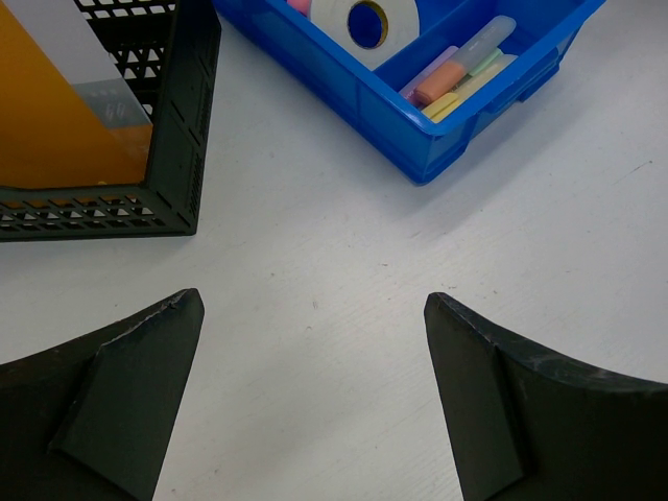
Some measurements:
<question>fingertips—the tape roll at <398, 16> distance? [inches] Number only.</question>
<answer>13.1</answer>
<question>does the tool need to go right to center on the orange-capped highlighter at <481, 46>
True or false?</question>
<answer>true</answer>
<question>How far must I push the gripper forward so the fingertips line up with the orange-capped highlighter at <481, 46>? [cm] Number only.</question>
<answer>29.2</answer>
